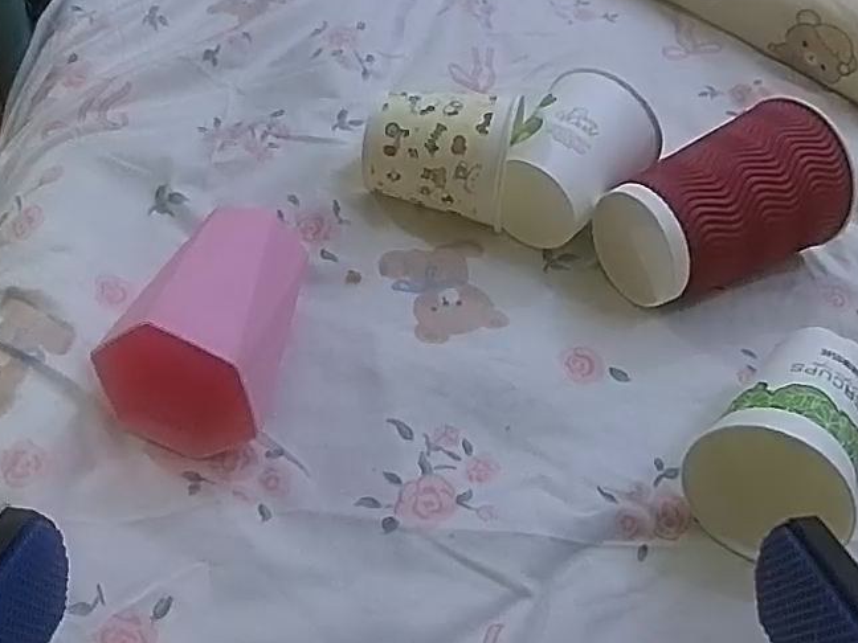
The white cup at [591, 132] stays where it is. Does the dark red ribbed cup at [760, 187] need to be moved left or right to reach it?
Left
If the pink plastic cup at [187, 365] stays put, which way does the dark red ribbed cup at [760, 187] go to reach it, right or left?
Left
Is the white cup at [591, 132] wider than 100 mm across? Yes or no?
No
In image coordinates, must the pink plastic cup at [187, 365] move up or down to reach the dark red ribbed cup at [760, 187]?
Up
